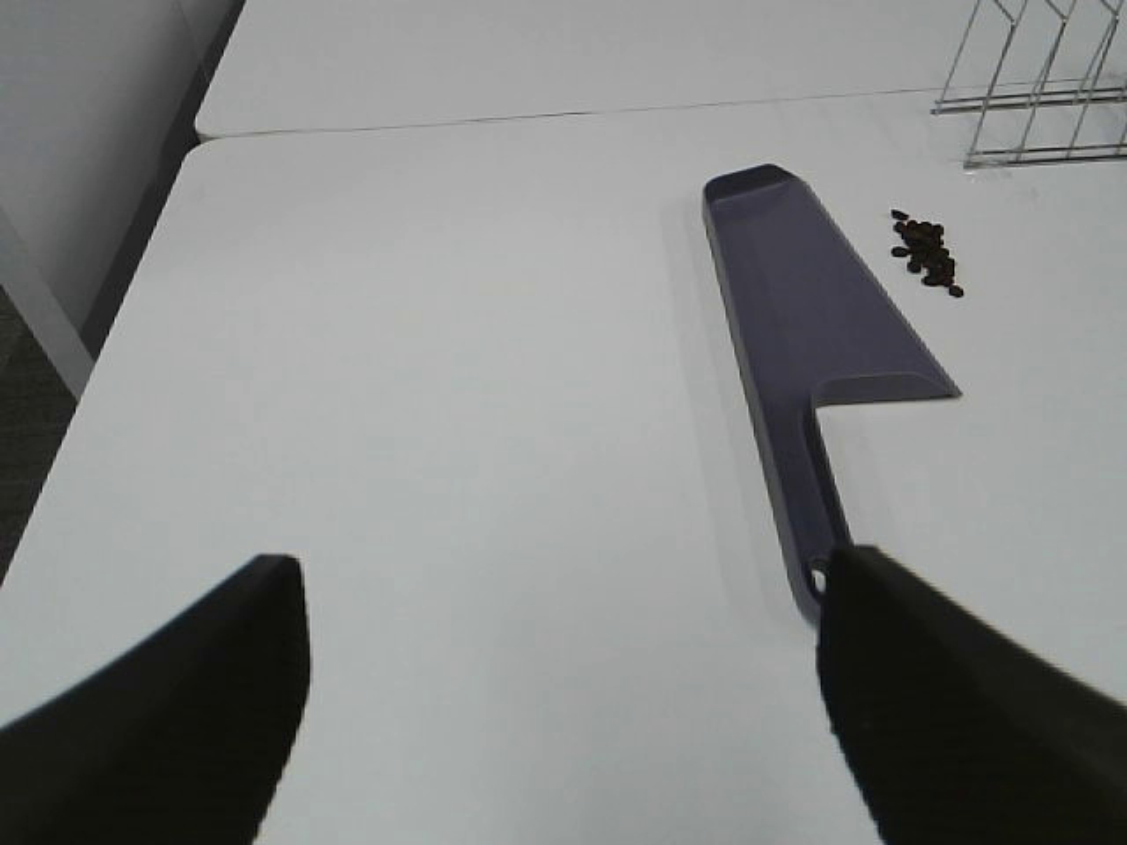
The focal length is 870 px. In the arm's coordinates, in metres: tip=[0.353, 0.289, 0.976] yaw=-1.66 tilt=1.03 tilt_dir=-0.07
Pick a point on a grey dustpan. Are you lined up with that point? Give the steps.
Grey dustpan: pixel (809, 352)
Going straight down, the gripper lands: below the picture
Offset right in the picture ≈ 0.141 m
Offset up in the picture ≈ 0.274 m
Picture right, in the arm's axes = (cos(yaw), sin(yaw)) = (cos(-1.66), sin(-1.66)) = (-0.089, -0.996)
Picture up, in the arm's axes = (-sin(yaw), cos(yaw)) = (0.996, -0.089)
Move = offset right × picture right + offset up × picture up = 0.141 × (-0.089, -0.996) + 0.274 × (0.996, -0.089) = (0.260, -0.165) m
Goal = tip + move = (0.353, 0.289) + (0.260, -0.165) = (0.613, 0.124) m
Distance to move = √(0.260² + (-0.165)²) = 0.308 m
Lined up (within 0.02 m)? 0.308 ≥ 0.02, so no
